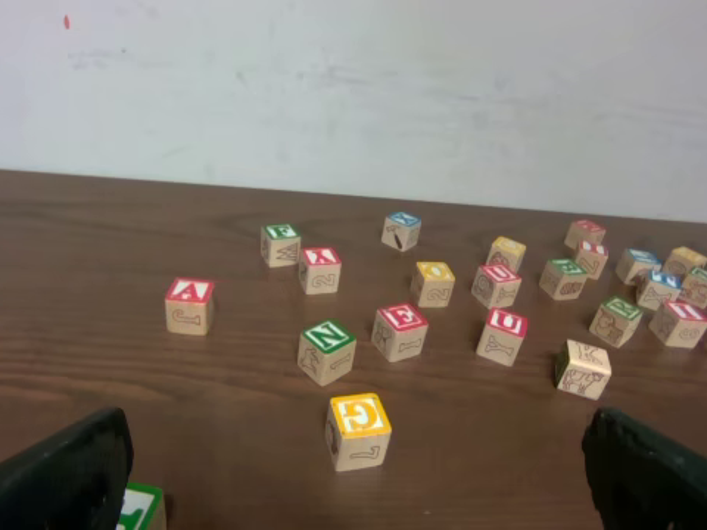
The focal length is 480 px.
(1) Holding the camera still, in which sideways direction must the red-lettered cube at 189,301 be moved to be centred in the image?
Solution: Right
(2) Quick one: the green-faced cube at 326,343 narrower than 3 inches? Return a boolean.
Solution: True
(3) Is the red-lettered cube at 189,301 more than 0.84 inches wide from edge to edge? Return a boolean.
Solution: True
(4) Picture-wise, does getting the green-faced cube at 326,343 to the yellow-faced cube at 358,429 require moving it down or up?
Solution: Down
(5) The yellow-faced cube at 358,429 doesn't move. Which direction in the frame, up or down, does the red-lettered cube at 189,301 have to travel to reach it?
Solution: Down
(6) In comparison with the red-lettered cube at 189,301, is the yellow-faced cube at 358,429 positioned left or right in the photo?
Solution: Right
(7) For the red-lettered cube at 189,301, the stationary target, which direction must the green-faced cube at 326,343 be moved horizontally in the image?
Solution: Left
